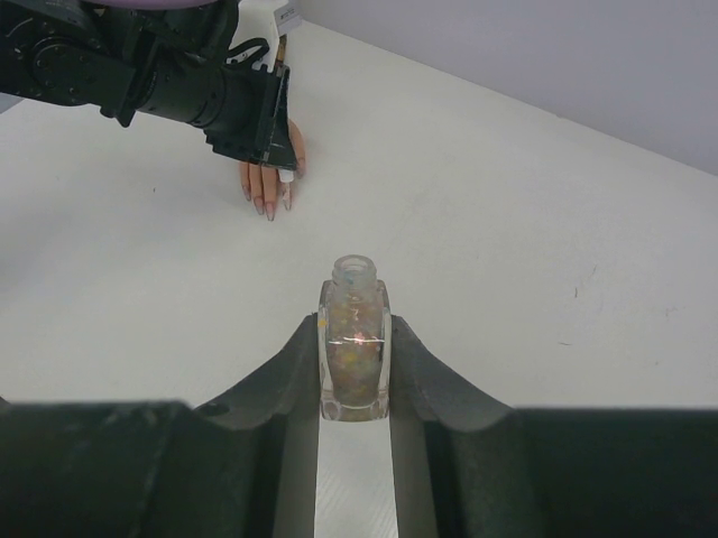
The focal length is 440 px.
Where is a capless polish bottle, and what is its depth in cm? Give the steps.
Location: (356, 364)
Edge pixels: (355, 256), (355, 420)
Size in the image = 420 - 256 = 164 px
Physical size ≈ 4.8 cm
Distance from the camera = focal length × physical size / size in the image = 440 × 4.8 / 164 = 12.9 cm
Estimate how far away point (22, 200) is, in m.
0.55
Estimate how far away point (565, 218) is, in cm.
55.1
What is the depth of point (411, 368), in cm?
9.7
